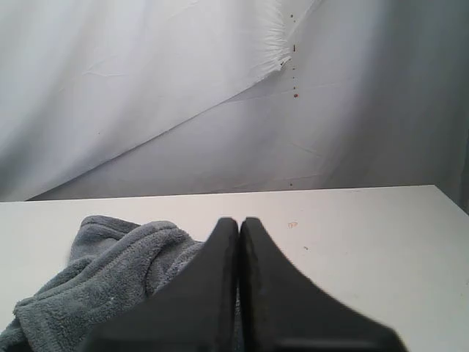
Q1. What tool-frame translation puts the tip on the towel at 109,279? Report lengths in centimeters.
A1. 12.4cm to the left / 16.5cm down / 20.0cm forward

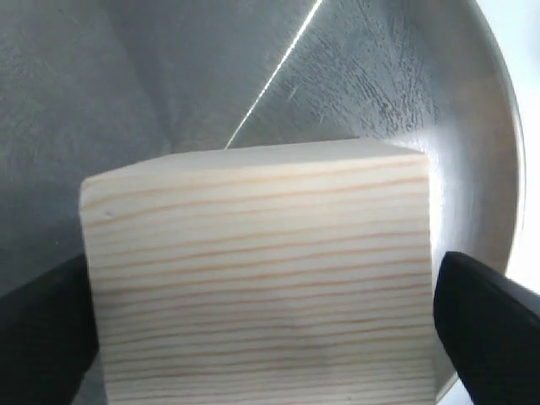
Q2. What tool-frame translation puts the tip on the cube at 262,288? Report lengths in centimeters.
A2. 0.3cm to the left / 2.2cm up / 2.5cm back

